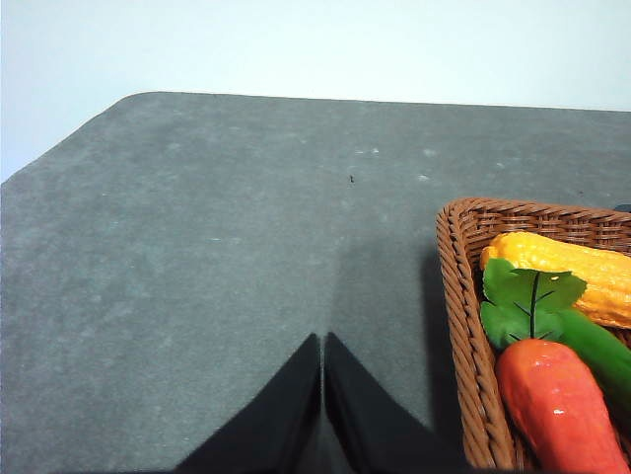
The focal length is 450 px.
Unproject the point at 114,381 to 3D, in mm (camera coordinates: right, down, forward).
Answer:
(-122, 83, 258)

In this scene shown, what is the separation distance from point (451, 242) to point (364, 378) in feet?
0.647

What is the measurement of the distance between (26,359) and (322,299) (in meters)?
0.187

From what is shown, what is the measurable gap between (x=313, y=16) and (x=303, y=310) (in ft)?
1.680

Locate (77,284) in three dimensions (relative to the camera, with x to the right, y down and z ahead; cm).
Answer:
(-18.1, 3.5, 32.6)

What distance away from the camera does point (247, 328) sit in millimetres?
297

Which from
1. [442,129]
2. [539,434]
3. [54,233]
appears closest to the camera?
[539,434]

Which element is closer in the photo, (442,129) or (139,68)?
(442,129)

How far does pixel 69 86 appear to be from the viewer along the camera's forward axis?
725 mm

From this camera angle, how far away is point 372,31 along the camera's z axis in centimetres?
67.1

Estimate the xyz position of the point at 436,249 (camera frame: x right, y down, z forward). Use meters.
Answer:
(0.092, 0.011, 0.380)

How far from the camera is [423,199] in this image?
45.5cm

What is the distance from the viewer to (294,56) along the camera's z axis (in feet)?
2.274

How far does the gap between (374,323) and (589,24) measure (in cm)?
62.1

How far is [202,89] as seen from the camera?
72.3cm

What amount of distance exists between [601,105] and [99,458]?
2.688 ft

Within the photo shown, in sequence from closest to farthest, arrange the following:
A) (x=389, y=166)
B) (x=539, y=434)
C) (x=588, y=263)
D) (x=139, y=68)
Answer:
(x=539, y=434) < (x=588, y=263) < (x=389, y=166) < (x=139, y=68)

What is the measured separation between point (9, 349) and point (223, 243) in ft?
0.527

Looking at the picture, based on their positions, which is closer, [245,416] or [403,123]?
[245,416]

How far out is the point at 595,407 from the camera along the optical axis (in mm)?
200

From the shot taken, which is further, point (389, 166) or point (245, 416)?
point (389, 166)

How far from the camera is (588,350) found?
9.65 inches

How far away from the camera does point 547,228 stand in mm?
315
